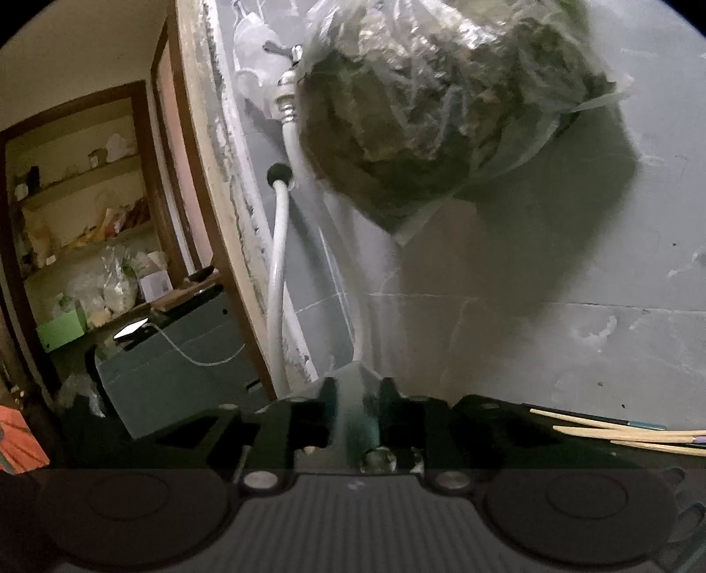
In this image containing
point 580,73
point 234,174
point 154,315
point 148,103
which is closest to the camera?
point 580,73

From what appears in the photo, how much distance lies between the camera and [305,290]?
534 mm

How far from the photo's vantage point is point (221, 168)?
0.46m

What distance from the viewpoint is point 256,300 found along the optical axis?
513 mm

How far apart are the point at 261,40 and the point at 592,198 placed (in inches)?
18.23

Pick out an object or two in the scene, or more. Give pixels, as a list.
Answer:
- blurred teal spoon handle (360, 423)

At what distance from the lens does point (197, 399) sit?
73.9cm

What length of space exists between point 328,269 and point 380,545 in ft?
1.73

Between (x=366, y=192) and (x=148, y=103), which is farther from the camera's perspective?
(x=148, y=103)

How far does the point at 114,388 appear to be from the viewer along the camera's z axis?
60.9cm

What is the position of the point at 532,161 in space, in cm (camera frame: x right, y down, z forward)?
(16.3, -12.6, 25.6)

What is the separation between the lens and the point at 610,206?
21.6cm

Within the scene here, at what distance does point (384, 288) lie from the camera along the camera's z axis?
0.48 meters

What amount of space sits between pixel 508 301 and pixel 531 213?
10.3 centimetres

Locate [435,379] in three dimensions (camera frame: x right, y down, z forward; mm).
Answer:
(117, 128, 475)

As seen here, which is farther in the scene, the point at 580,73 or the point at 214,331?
the point at 214,331

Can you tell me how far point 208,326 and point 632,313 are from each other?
33.73 inches

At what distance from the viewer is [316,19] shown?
18.0 cm
